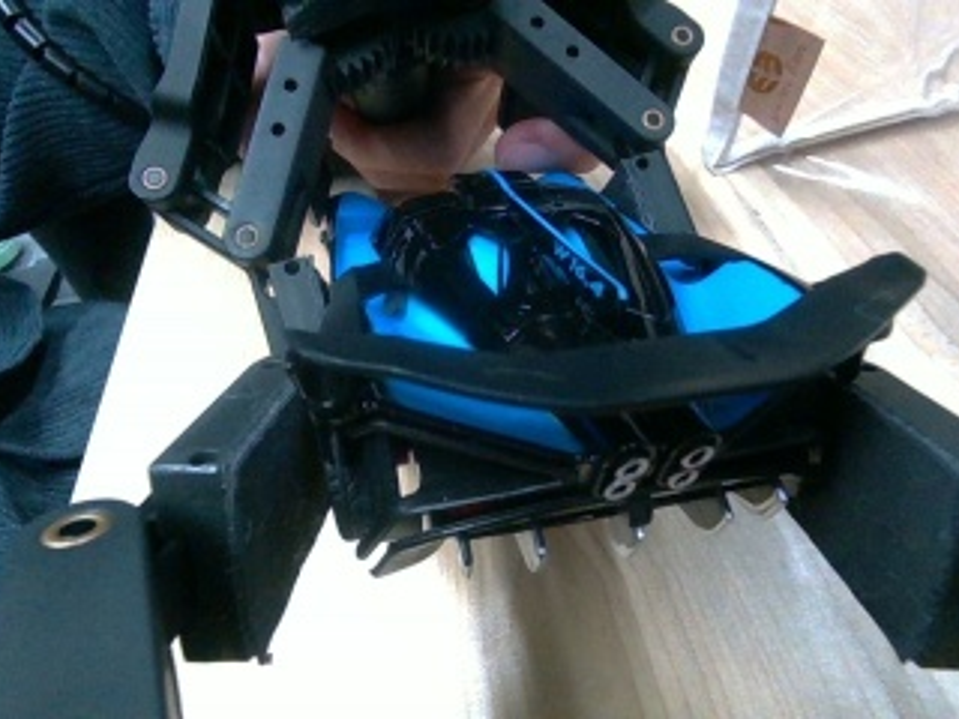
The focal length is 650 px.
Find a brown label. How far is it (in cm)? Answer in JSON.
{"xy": [789, 52], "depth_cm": 18.9}
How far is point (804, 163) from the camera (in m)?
0.232
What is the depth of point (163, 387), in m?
0.206
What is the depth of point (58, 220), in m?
0.338
